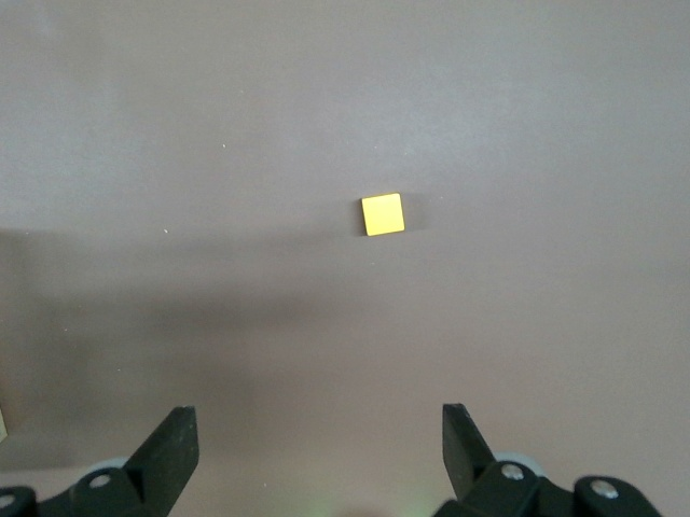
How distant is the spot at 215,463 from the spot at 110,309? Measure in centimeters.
30.0 centimetres
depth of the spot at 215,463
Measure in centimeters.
68.0 centimetres
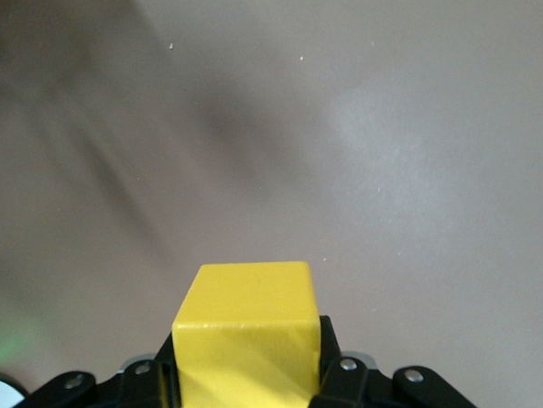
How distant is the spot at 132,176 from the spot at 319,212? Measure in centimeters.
23.7 centimetres
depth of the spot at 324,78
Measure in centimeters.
38.8 centimetres
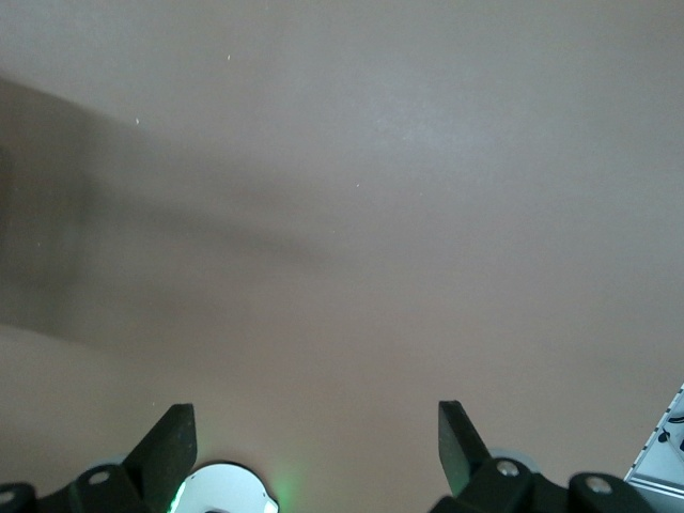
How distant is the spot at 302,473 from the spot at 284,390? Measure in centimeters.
16.9 centimetres
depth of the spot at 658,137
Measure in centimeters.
56.0 centimetres
